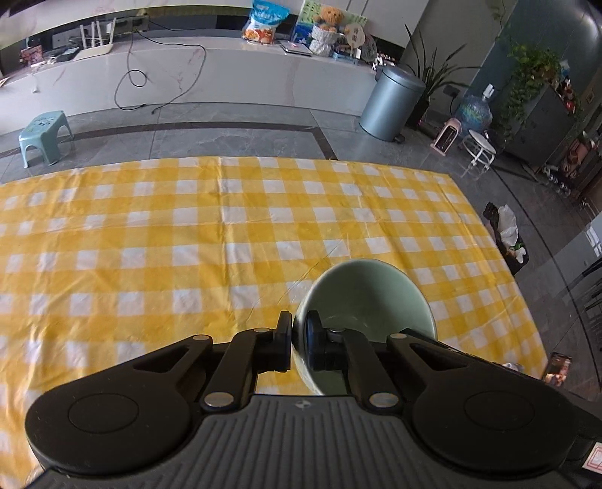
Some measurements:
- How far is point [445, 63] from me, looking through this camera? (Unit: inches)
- about 53 inches
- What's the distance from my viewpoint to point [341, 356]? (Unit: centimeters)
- about 10 centimeters
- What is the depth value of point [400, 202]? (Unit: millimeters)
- about 472 millimeters
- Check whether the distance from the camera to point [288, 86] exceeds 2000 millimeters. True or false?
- false
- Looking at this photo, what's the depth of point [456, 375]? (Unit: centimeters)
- about 6 centimeters
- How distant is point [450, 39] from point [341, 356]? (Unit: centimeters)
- about 223 centimeters
